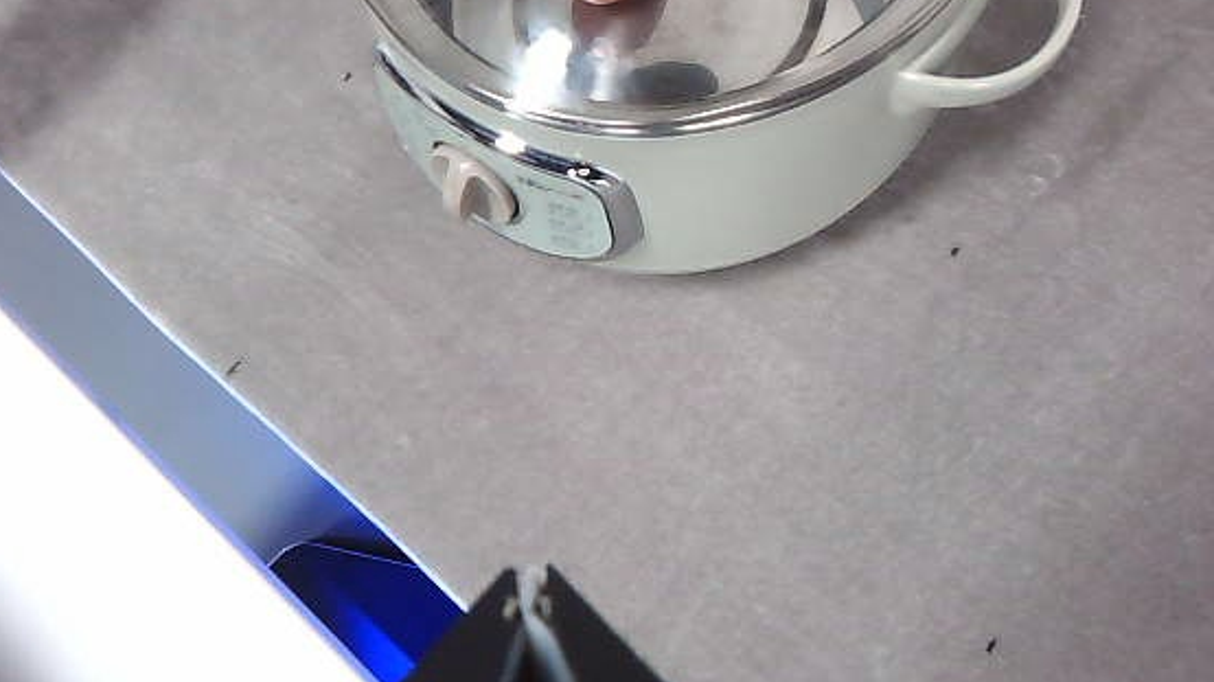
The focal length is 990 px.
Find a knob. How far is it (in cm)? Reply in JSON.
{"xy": [472, 187], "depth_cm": 37.0}
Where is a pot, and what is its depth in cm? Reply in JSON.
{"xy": [691, 126], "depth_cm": 31.6}
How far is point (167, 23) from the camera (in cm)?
52.5
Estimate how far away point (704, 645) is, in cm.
40.4
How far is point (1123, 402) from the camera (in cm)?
40.3
